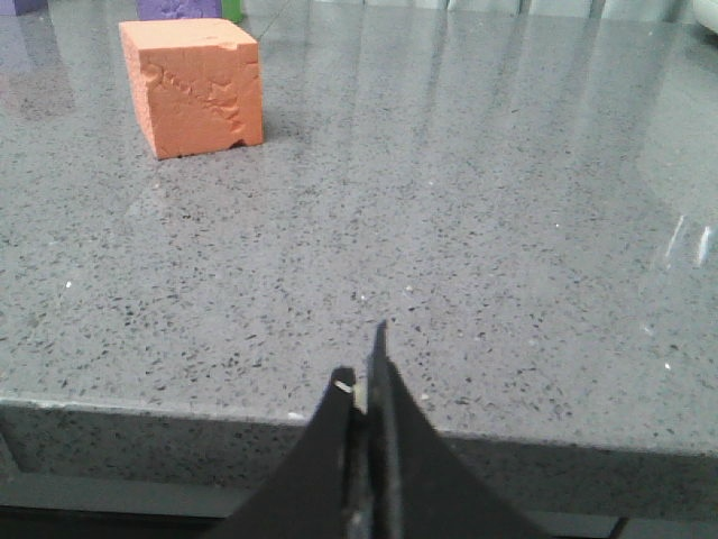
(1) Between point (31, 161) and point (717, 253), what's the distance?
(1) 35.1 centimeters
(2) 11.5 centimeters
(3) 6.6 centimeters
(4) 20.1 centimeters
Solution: 1
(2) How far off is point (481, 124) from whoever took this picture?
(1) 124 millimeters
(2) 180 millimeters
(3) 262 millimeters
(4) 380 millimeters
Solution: 4
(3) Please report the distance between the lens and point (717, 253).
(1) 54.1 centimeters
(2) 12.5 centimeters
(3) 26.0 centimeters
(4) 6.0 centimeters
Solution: 3
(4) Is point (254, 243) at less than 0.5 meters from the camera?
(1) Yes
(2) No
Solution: 1
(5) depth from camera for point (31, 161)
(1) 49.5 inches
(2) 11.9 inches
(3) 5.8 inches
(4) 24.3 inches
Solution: 2
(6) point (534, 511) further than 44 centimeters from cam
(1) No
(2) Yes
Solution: 1
